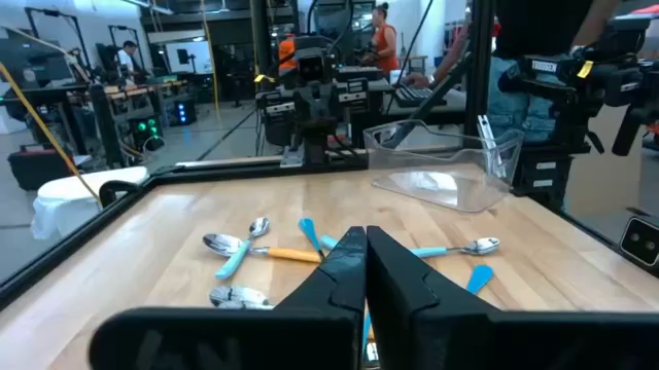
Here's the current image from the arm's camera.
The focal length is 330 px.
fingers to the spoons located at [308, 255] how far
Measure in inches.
13.1

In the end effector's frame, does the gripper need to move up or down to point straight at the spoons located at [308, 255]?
down

